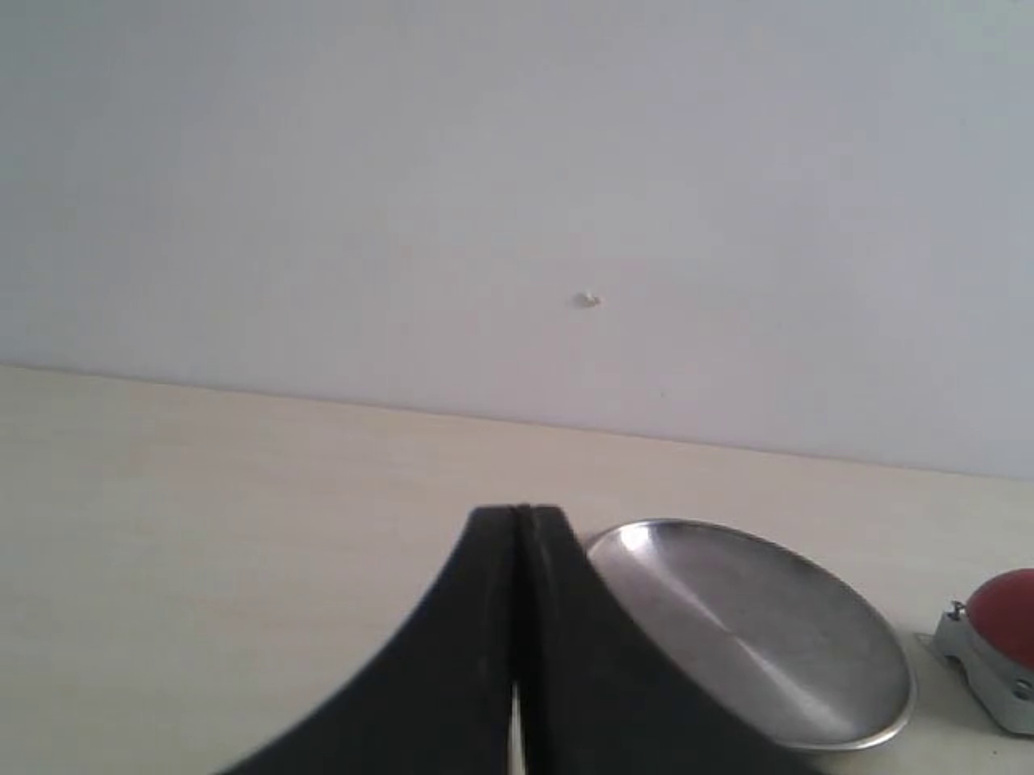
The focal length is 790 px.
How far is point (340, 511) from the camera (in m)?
0.547
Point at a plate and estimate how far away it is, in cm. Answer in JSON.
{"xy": [760, 622], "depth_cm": 49.6}
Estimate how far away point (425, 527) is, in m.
0.544
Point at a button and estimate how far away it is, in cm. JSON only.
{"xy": [1002, 635], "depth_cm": 46.0}
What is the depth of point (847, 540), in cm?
61.7
